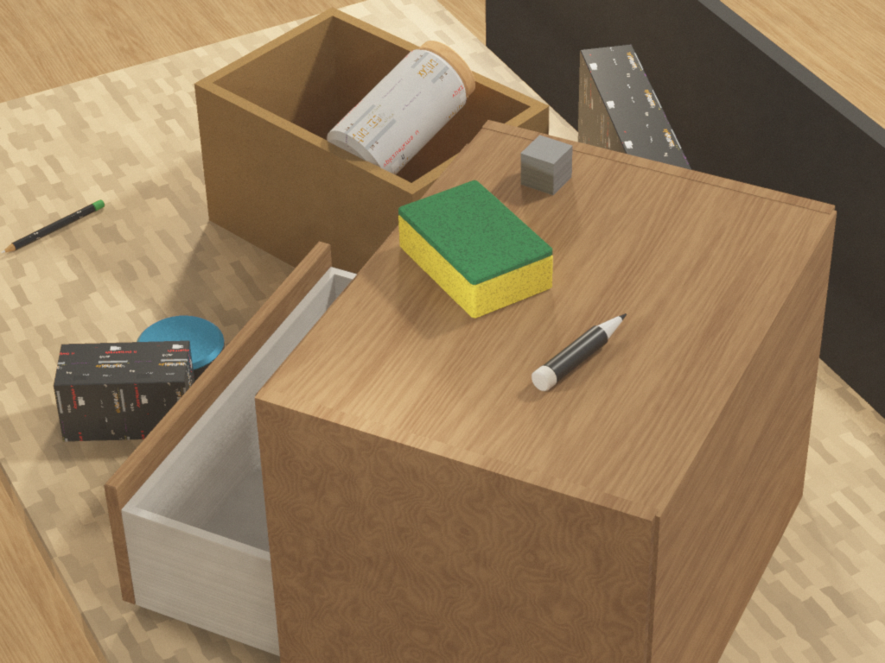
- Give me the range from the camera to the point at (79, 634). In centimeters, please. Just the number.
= 297
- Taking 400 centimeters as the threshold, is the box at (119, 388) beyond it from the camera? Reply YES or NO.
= NO.
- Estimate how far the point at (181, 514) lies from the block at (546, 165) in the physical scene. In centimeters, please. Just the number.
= 43
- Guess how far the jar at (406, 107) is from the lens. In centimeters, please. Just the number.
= 204
